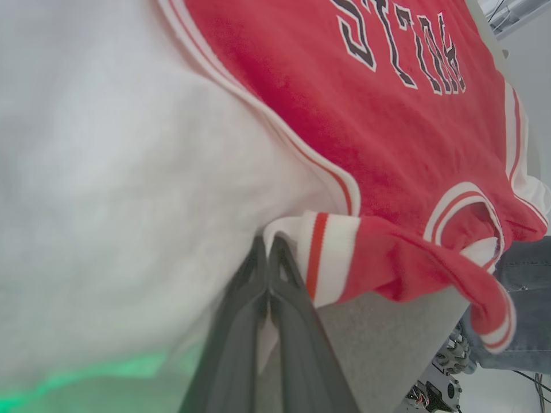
**Question:** How far apart are the surface at (407, 156) and the shirt at (363, 115) in real space, point to point in m? Just the number.
**Answer:** 0.038

**Question:** Estimate depth: the shirt at (363, 115). (Unit: m) Just the number.
**Answer:** 0.142

**Question:** The surface at (372, 27) is how far from the surface at (416, 171) in m? Just the number.
**Answer:** 0.086

**Question:** Tell me how far it is between the surface at (397, 214) and the surface at (404, 178). (Unit: m) Just the number.
**Answer:** 0.020

**Question:** Find the depth of the surface at (354, 102). (Unit: m) Just the number.
**Answer:** 0.138

